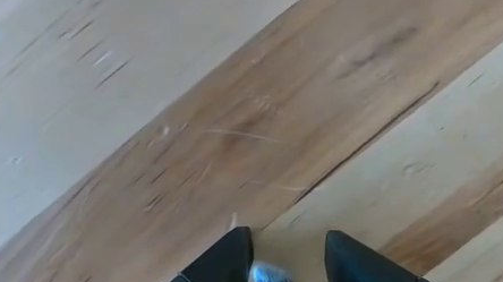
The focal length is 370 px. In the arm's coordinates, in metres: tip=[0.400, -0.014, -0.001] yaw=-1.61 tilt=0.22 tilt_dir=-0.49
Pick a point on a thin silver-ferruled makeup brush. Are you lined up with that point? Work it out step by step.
Thin silver-ferruled makeup brush: pixel (270, 278)
Where the gripper would land: (292, 250)
Error right in the picture ≈ -0.008 m
Error up in the picture ≈ -0.005 m
Picture right, in the arm's axes = (cos(yaw), sin(yaw)) = (cos(-1.61), sin(-1.61)) = (-0.039, -0.999)
Picture up, in the arm's axes = (-sin(yaw), cos(yaw)) = (0.999, -0.039)
Move = error right × picture right + error up × picture up = -0.008 × (-0.039, -0.999) + (-0.005) × (0.999, -0.039) = (-0.005, 0.008) m
Target = tip + move = (0.400, -0.014) + (-0.005, 0.008) = (0.395, -0.006) m
Length of the move = √((-0.005)² + 0.008²) = 0.009 m
Lined up (within 0.02 m)? 0.009 < 0.02, so yes
